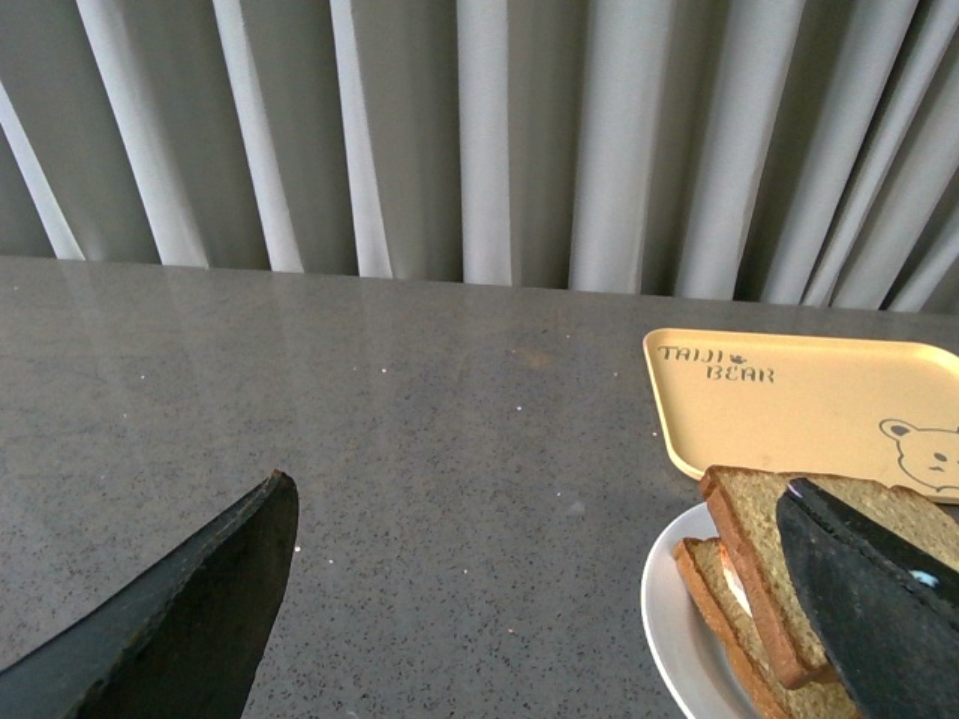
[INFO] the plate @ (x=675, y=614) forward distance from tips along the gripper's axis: 134 mm
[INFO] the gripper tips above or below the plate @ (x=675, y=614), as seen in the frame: Above
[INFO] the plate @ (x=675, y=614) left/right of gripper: Right
